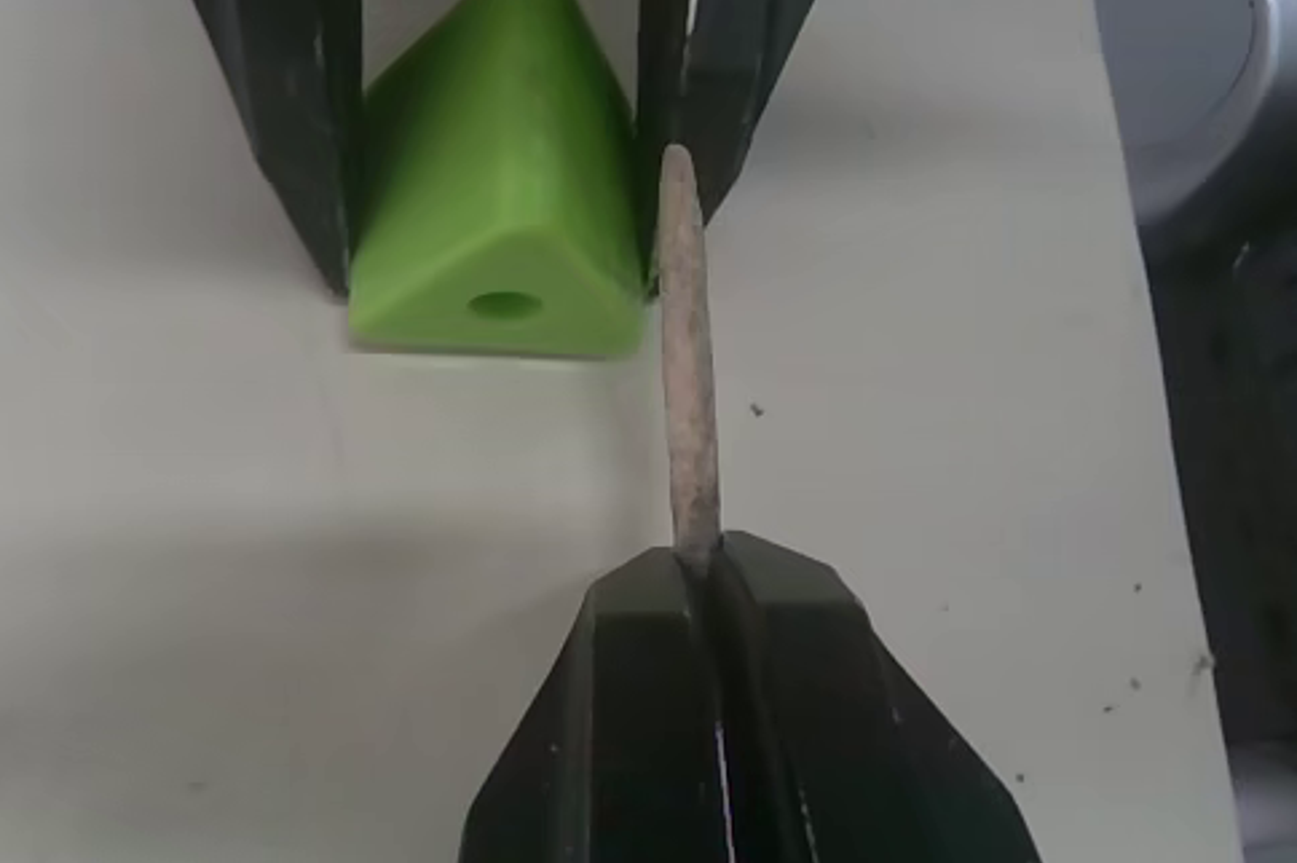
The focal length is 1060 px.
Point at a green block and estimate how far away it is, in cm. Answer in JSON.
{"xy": [494, 247], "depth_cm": 9.2}
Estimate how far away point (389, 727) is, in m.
0.10
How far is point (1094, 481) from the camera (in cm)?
12.5
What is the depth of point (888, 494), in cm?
12.0
